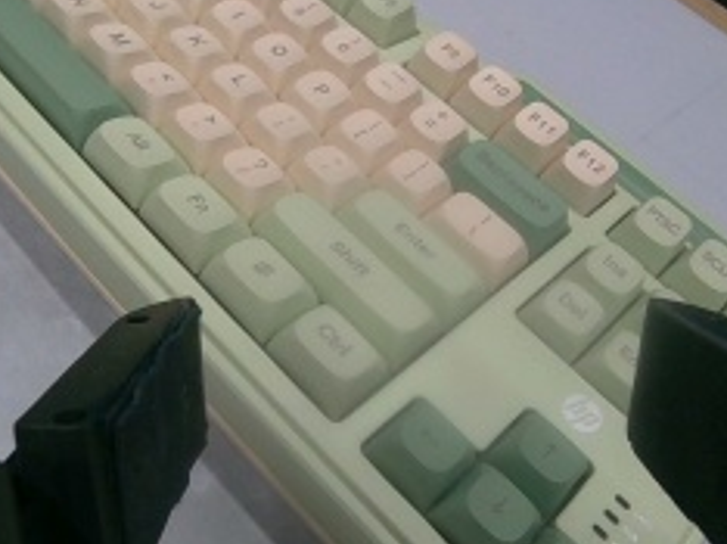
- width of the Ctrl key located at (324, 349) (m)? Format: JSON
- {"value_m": 0.022}
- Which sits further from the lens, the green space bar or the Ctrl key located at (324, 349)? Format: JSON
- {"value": "green space bar"}
